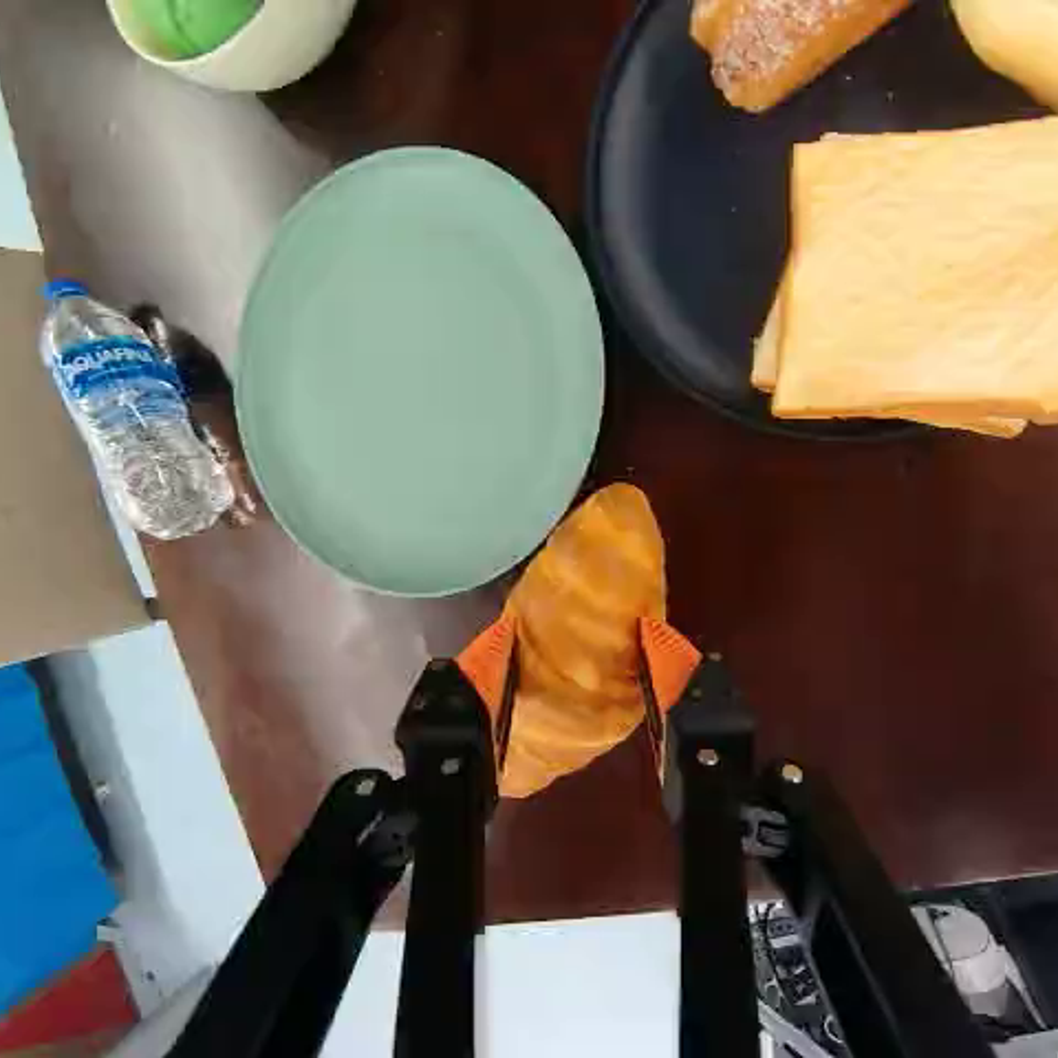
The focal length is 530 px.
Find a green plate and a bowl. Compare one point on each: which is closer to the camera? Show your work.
Green plate: pixel (419, 373), depth ≈ 32.3 cm
Bowl: pixel (265, 40), depth ≈ 27.4 cm
Compare the depths: 27.4 < 32.3
Closer to the camera: bowl
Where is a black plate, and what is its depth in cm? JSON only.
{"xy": [708, 331], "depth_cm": 26.4}
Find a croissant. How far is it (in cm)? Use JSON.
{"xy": [589, 609], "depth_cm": 18.1}
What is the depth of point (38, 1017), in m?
1.641
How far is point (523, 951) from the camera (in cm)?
126.7
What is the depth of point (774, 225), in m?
0.253
